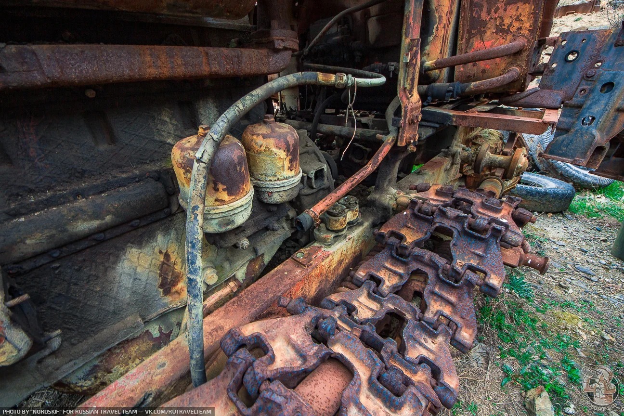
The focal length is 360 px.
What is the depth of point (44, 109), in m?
0.78
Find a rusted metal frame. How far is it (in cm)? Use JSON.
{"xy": [238, 312], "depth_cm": 87.8}
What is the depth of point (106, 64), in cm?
72.4
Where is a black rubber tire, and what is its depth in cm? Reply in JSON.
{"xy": [563, 167], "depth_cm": 272.8}
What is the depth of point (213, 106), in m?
1.03
